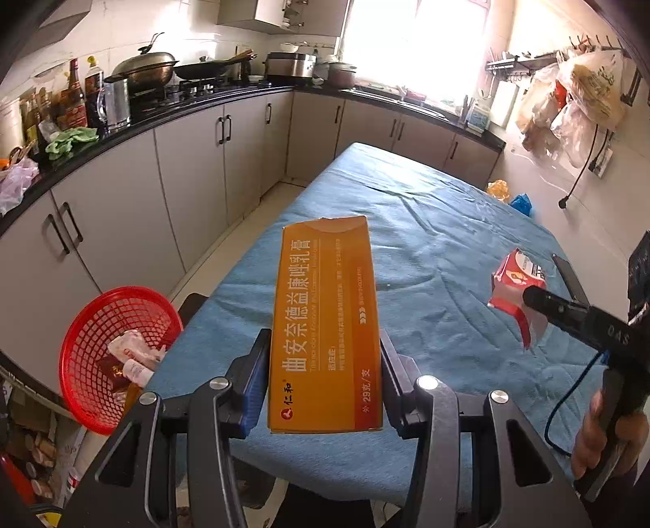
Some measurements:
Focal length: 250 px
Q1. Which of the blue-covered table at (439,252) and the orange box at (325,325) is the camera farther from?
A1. blue-covered table

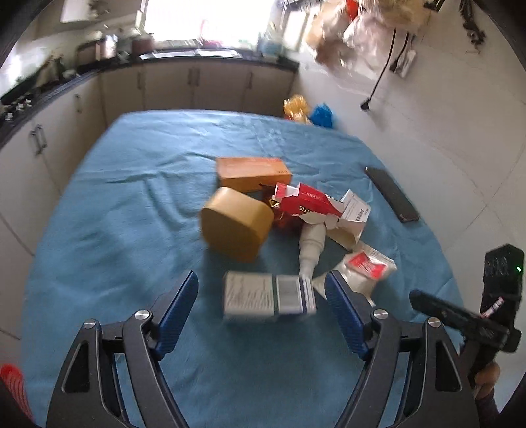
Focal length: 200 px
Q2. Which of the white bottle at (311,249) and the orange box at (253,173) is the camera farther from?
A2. orange box

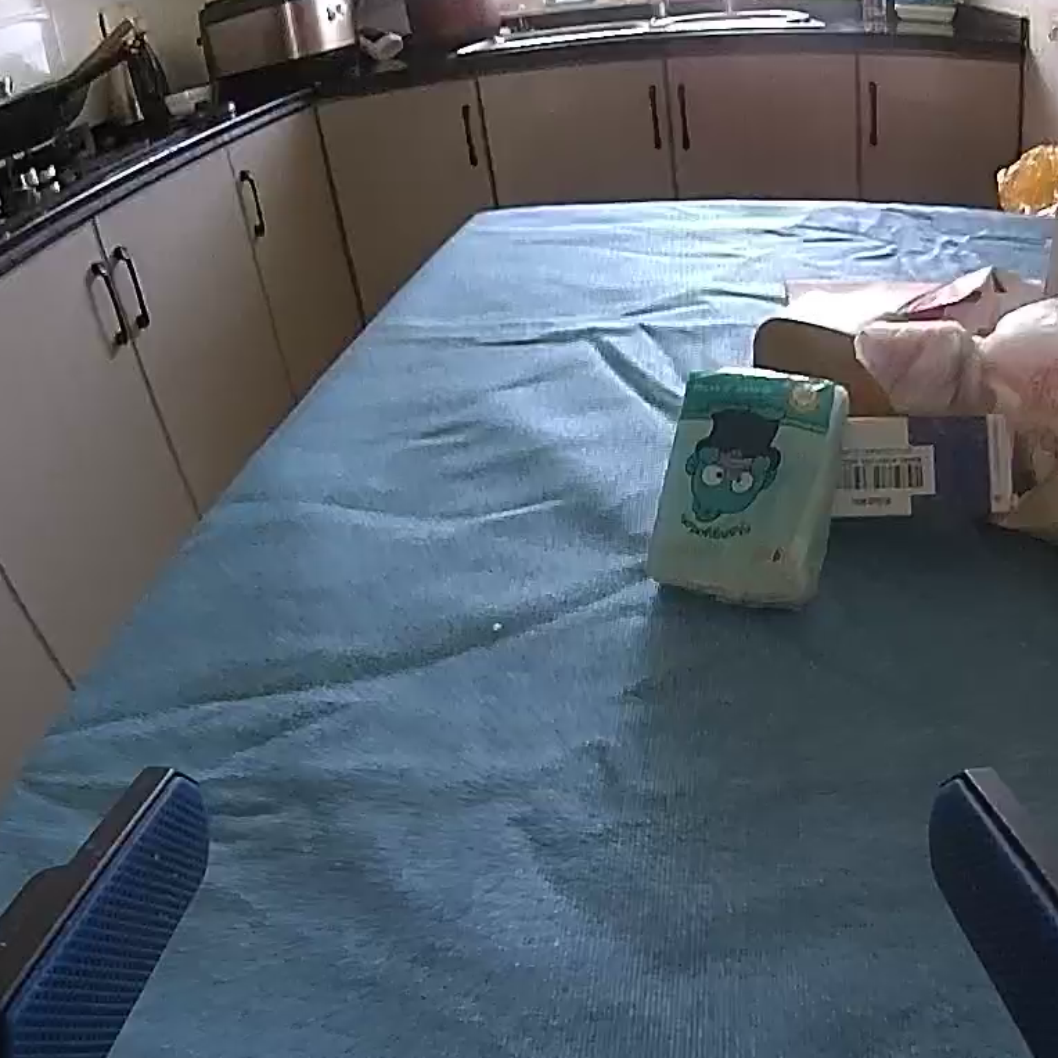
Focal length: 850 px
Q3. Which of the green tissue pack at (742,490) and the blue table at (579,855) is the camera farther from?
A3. green tissue pack

